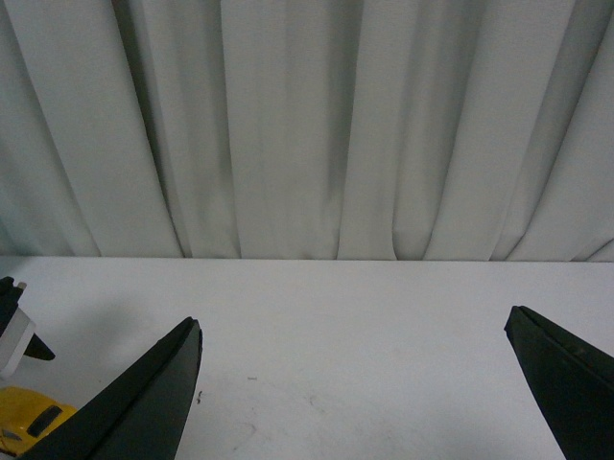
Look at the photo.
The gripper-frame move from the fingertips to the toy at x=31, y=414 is 0.235 m to the left, 0.213 m down and 0.118 m forward.
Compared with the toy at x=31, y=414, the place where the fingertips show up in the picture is higher.
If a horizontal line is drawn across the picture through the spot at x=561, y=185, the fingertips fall below it.
